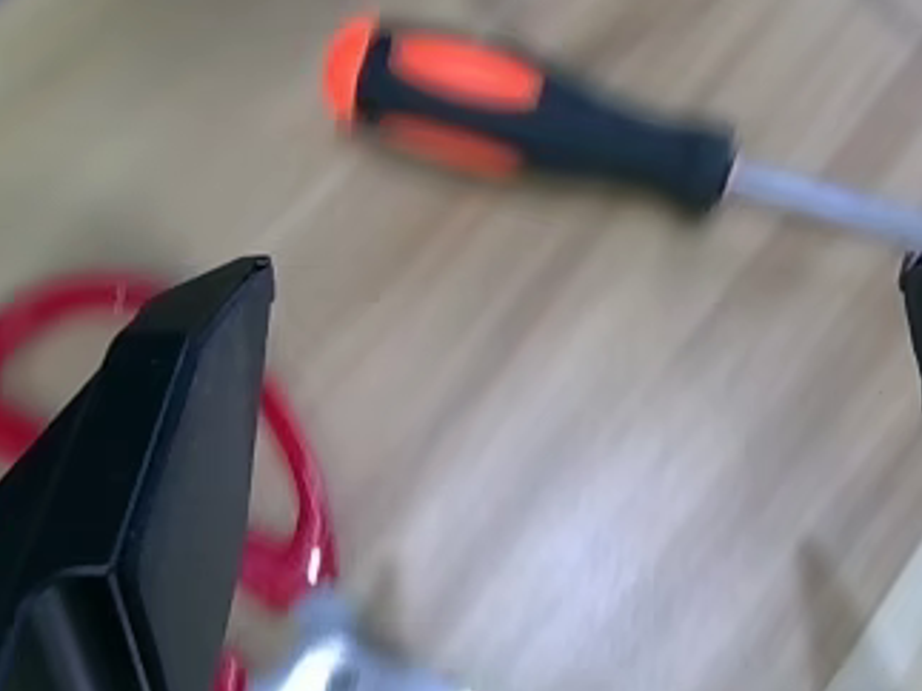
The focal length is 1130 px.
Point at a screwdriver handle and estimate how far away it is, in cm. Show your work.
Pixel: (478, 107)
Opposite edges: (326, 69), (733, 171)
Apparent size = √((733 − 326)² + (171 − 69)²) = 420 px
Physical size ≈ 9.2 cm
Depth = focal length × physical size ÷ apparent size = 1130 × 9.2 ÷ 420 = 24.8 cm
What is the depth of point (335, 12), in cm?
28.4
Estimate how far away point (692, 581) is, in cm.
21.0
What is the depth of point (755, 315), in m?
0.235
